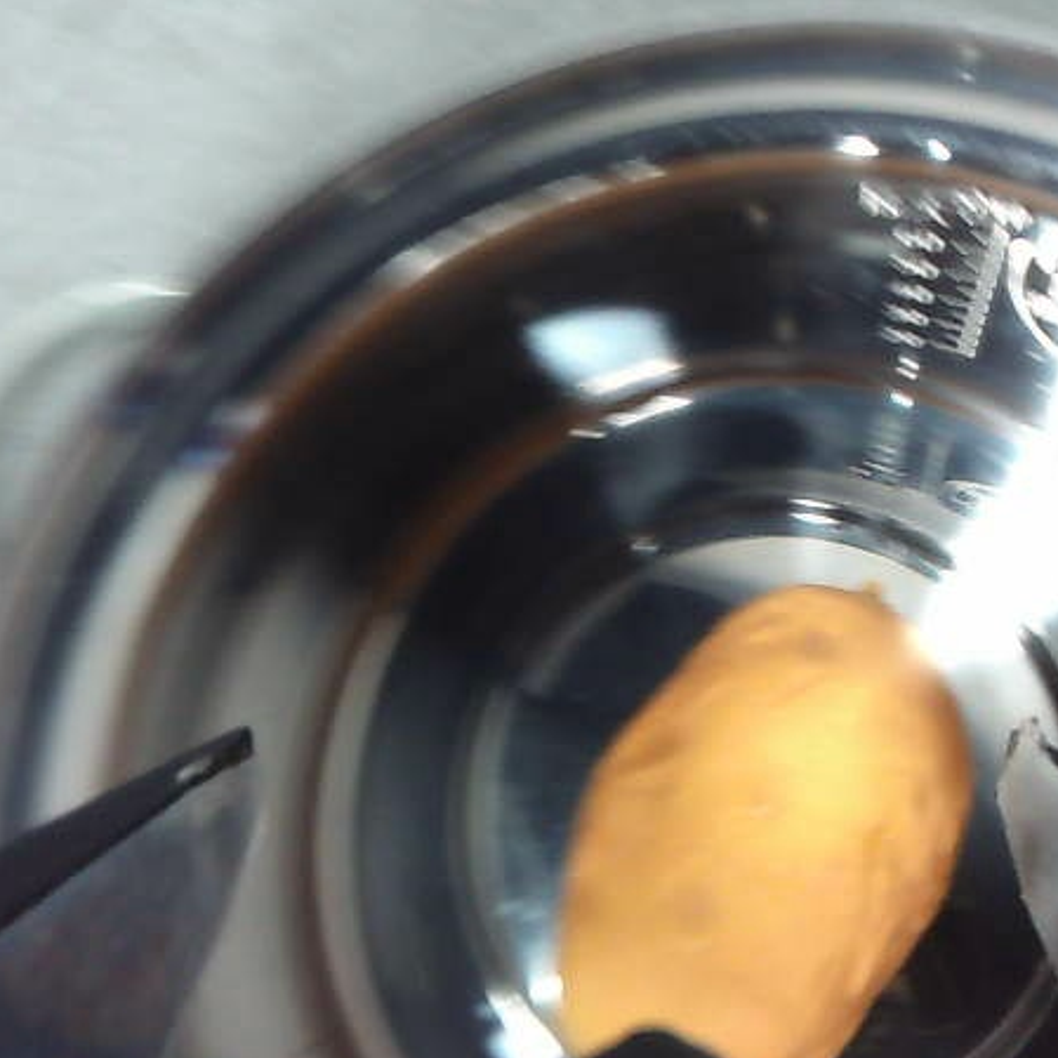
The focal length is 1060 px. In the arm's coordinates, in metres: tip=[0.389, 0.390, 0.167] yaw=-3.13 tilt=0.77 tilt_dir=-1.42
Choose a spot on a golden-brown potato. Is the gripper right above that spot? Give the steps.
Golden-brown potato: pixel (771, 825)
Going straight down, the gripper lands at: (662, 802)
Offset right in the picture: about 0.017 m
Offset up in the picture: about -0.004 m
Picture right, in the arm's axes = (cos(yaw), sin(yaw)) = (cos(-3.13), sin(-3.13)) = (-1.000, -0.012)
Picture up, in the arm's axes = (-sin(yaw), cos(yaw)) = (0.012, -1.000)
Move = offset right * picture right + offset up * picture up = 0.017 * (-1.000, -0.012) + (-0.004) * (0.012, -1.000) = (-0.017, 0.004) m
Goal = tip + move = (0.389, 0.390) + (-0.017, 0.004) = (0.372, 0.394) m
Length of the move = sqrt((-0.017)^2 + 0.004^2) = 0.017 m
Lined up (within 0.02 m)? 0.017 < 0.02, so yes
